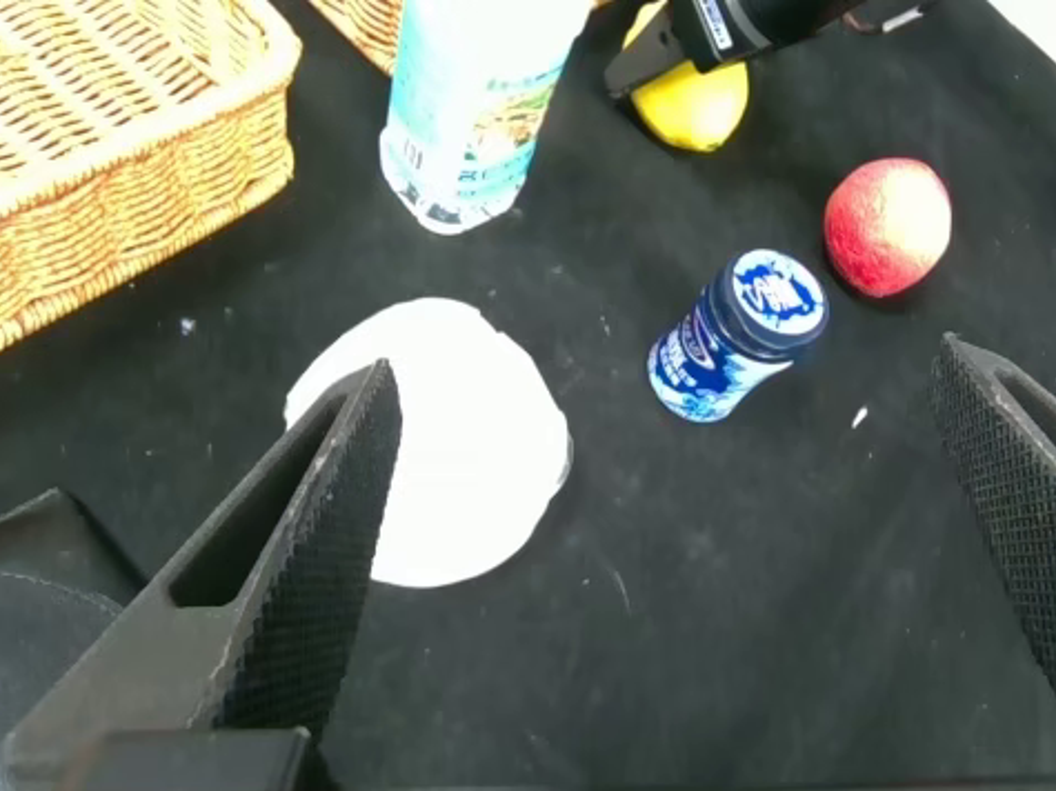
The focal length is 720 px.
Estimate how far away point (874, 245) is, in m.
0.379
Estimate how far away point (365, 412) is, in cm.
10.3
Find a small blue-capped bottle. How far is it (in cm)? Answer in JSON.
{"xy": [756, 321], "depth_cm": 27.6}
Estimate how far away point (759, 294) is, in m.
0.281
